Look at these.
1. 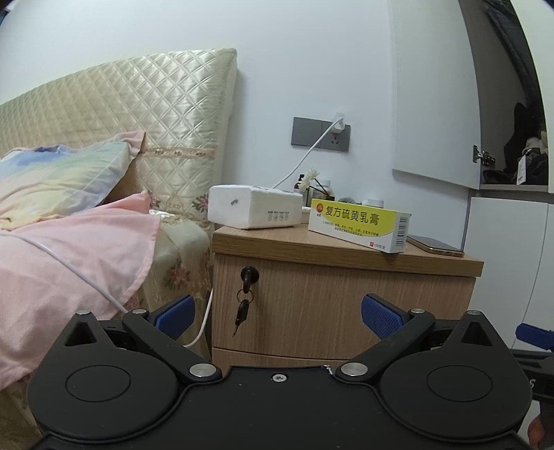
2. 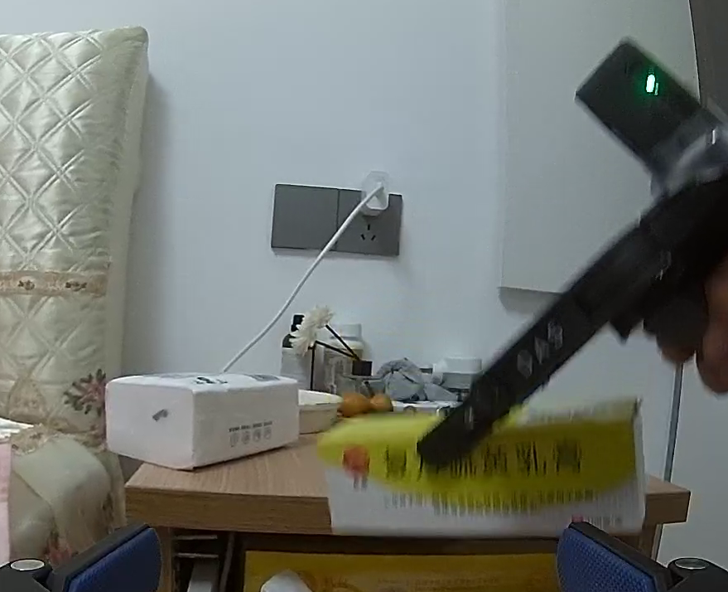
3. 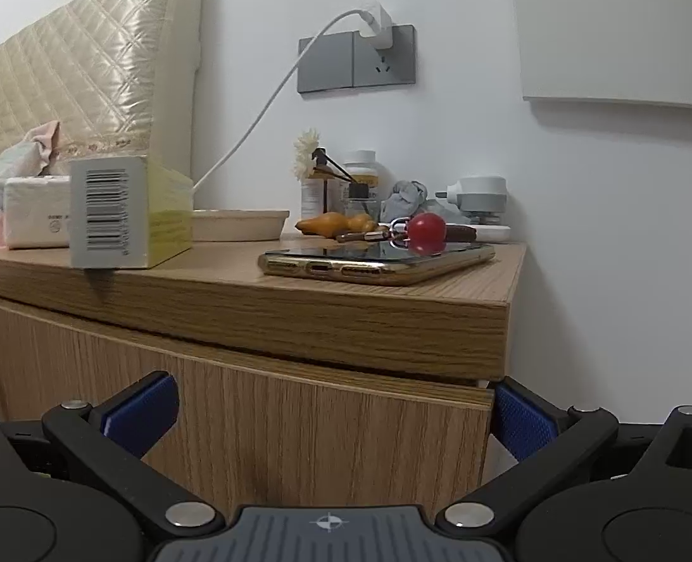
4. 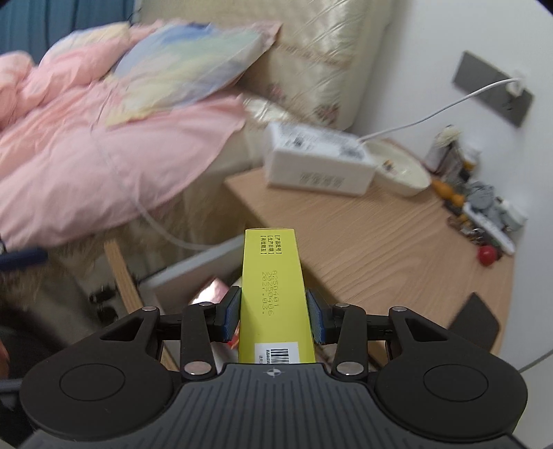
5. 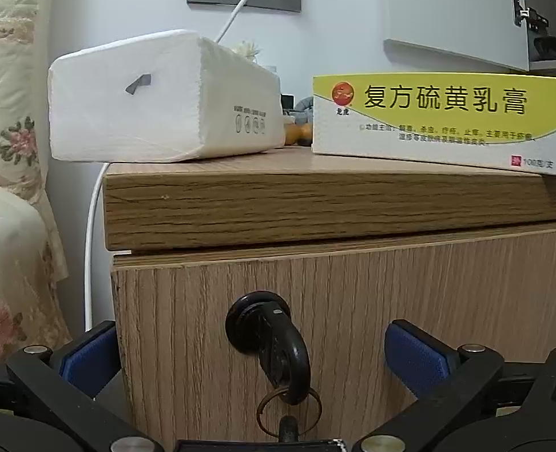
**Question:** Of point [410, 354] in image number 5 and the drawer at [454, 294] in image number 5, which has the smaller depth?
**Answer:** Point [410, 354] in image number 5

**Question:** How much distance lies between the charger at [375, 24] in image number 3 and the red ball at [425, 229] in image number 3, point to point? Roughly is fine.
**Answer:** 31 centimeters

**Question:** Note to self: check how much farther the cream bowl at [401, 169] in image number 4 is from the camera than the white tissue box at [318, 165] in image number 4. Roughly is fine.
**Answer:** 12 centimeters

